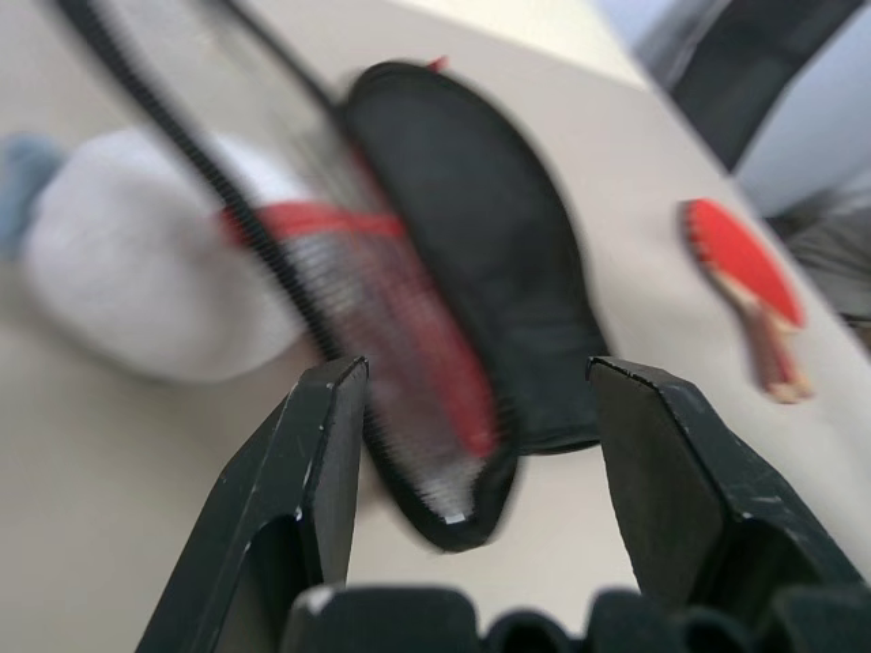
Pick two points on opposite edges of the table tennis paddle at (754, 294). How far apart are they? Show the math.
Actual span ≈ 20.2 cm
Edges: (707, 200), (806, 396)
Span in pixels = √((806 - 707)² + (396 - 200)²) = 220 px
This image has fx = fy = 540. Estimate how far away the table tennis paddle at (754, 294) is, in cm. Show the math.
Depth = focal length × actual span / span in pixels = 540 × 20.2 / 220 = 49.6 cm
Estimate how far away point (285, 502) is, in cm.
6.1
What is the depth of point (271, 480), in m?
0.064
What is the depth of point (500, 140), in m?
0.380
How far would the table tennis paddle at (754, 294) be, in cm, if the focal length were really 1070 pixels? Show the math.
Depth = focal length × actual span / span in pixels = 1070 × 20.2 / 220 = 98.2 cm
